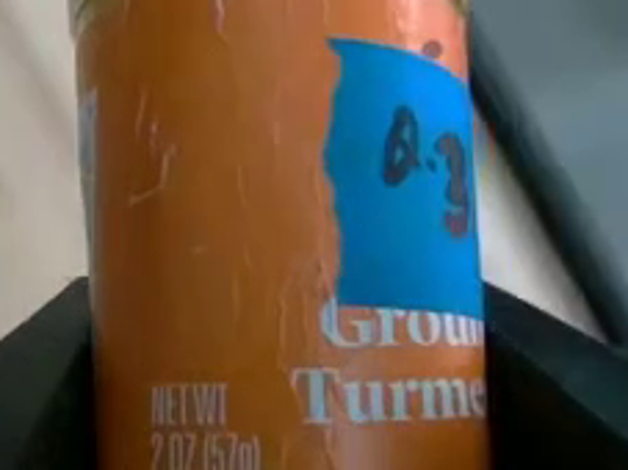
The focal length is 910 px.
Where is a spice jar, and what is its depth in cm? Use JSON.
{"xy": [275, 205], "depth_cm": 7.5}
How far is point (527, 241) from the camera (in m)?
0.500
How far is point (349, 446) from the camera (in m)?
0.071
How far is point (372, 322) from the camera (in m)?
0.073
